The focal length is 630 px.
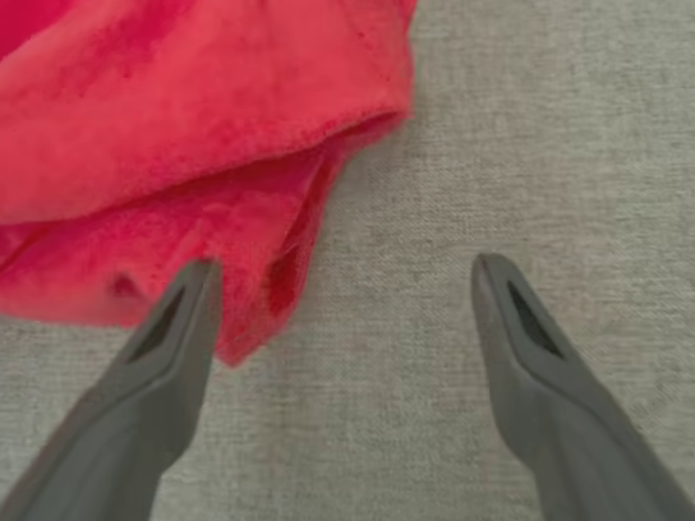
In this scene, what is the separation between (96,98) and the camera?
0.13 meters

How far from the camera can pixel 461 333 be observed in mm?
140

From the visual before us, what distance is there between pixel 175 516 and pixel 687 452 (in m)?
0.11

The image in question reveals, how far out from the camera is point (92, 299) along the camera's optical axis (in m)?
0.15

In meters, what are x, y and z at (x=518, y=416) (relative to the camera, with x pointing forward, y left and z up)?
(0.083, -0.023, -0.021)

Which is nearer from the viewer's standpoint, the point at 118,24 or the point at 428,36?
the point at 118,24

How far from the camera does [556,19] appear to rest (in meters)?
0.16

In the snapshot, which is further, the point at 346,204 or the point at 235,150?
the point at 346,204

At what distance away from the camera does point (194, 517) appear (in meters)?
0.14

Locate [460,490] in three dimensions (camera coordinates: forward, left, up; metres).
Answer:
(0.131, -0.024, -0.049)

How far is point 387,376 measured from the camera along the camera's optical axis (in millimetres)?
141

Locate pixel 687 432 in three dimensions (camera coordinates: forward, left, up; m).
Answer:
(0.125, -0.071, -0.036)

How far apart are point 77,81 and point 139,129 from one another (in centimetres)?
1.8

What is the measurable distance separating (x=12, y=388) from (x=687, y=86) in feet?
0.60

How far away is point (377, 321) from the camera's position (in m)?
0.14

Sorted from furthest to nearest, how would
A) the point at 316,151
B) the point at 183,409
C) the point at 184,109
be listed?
1. the point at 316,151
2. the point at 184,109
3. the point at 183,409

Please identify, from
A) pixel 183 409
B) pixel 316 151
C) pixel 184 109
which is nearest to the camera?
pixel 183 409

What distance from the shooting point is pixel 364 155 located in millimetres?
158

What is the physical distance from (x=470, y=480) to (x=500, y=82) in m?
0.10

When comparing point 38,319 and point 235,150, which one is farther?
point 38,319

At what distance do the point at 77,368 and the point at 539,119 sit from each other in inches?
5.14

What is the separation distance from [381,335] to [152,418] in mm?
70

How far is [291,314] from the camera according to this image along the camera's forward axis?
0.15 meters
